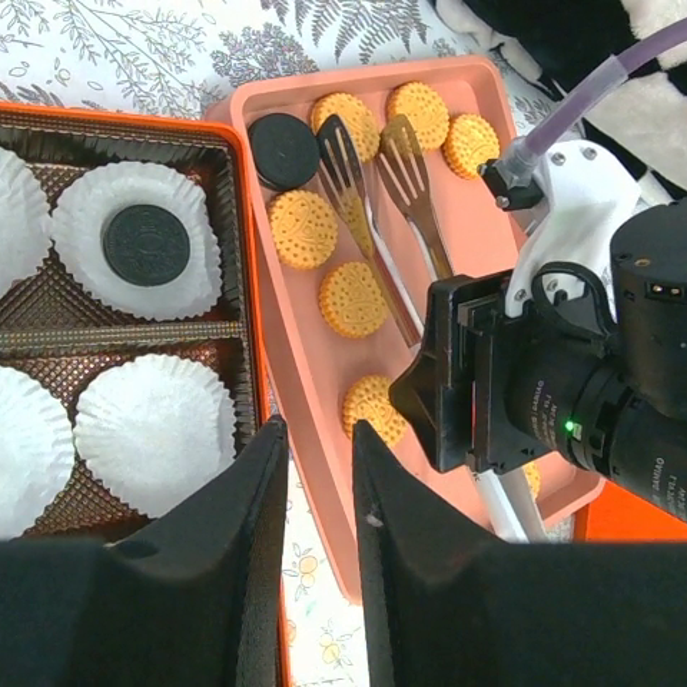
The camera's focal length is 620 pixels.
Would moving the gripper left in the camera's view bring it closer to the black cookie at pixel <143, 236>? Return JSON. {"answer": "yes"}
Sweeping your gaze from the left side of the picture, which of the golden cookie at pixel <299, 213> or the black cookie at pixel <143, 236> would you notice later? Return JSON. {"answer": "the golden cookie"}
